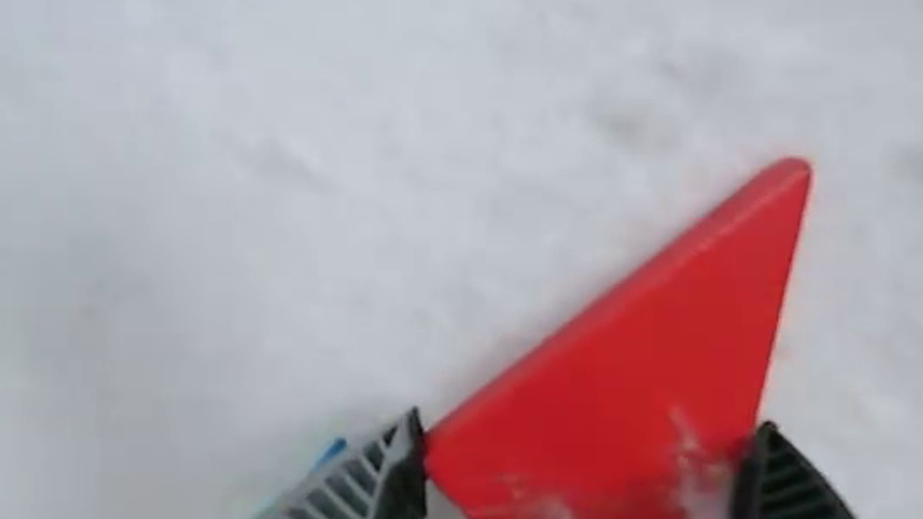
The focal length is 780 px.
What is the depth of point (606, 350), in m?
0.11
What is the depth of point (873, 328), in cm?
11.6
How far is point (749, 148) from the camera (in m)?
0.11
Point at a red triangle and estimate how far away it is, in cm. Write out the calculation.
Pixel: (577, 460)
Edges: (490, 384), (740, 442)
Size in pixels = √((740 − 490)² + (442 − 384)²) = 257 px
Actual size ≈ 3.8 cm
Distance = focal length × actual size / size in pixels = 780 × 3.8 / 257 = 11.5 cm
